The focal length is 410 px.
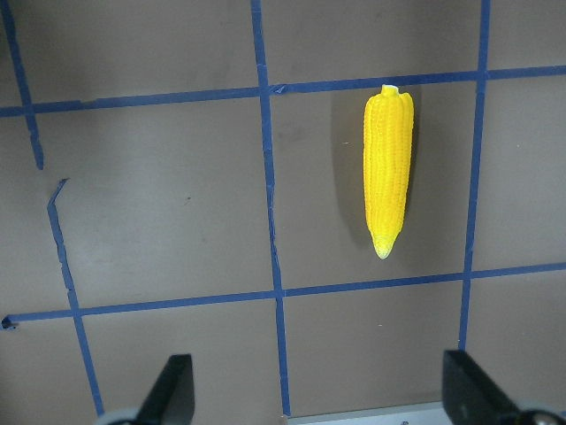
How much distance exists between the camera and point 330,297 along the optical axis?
20.04 inches

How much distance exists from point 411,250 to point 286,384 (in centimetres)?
24.1

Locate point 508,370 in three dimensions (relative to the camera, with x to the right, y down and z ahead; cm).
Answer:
(30.8, 21.5, 56.3)

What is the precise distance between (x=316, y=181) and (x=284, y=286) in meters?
0.14

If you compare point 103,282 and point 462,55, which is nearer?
point 462,55

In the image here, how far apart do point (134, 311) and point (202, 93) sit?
0.885ft

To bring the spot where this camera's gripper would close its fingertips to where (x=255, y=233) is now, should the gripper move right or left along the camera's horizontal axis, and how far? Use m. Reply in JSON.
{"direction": "left", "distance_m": 0.046}

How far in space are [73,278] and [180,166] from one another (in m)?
0.19

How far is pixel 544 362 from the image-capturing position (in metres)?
0.56

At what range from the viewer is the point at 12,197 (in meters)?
0.45

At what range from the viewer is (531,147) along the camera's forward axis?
0.47 meters

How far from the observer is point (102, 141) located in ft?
1.43

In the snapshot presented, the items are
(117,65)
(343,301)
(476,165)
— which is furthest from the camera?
(343,301)

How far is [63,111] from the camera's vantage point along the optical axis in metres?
0.42

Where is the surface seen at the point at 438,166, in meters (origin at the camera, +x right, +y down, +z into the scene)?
(0.176, -0.055, 0.469)

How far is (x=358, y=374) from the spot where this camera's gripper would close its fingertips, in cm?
42.5

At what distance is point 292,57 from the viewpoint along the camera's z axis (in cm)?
42.3

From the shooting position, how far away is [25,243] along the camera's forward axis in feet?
1.52

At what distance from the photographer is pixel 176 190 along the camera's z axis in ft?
1.50

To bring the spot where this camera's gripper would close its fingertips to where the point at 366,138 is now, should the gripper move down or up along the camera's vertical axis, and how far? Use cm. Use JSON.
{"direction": "up", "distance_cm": 13.6}

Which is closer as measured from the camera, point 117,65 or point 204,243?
point 117,65

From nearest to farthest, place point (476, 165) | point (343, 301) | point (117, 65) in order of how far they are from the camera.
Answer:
point (117, 65) < point (476, 165) < point (343, 301)

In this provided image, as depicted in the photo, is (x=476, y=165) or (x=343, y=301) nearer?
(x=476, y=165)

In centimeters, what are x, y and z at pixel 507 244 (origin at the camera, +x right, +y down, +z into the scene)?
(27.5, 3.8, 50.5)

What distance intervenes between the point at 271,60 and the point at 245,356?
1.171ft

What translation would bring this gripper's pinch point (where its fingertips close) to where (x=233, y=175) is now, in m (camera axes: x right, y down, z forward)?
(-0.069, -0.100, 0.295)

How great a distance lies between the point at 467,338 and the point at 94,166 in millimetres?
507
